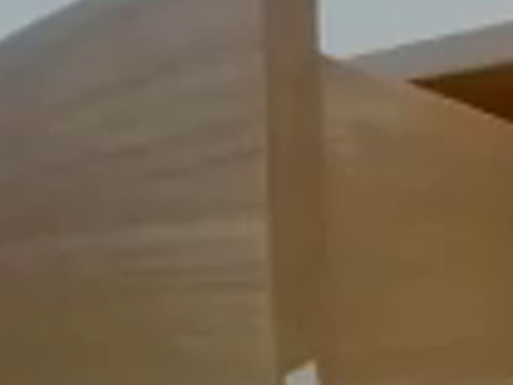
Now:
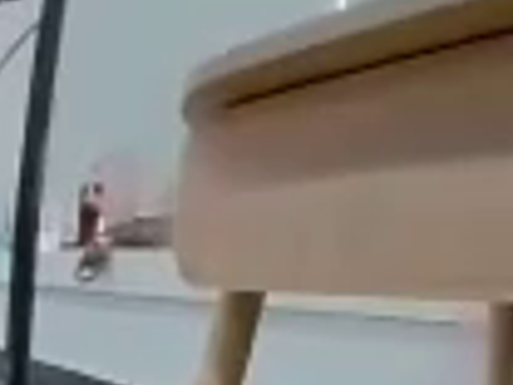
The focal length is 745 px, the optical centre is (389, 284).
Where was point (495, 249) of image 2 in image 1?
hidden
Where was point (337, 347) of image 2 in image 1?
out of view
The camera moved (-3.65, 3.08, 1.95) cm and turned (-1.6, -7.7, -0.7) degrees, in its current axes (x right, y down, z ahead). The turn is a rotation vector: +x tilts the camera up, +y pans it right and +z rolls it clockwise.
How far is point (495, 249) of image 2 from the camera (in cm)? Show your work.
In image 1: hidden, so can't triangulate
Estimated depth: about 31.2 cm
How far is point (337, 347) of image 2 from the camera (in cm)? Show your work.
In image 1: out of view, so can't triangulate
Estimated depth: about 109.1 cm
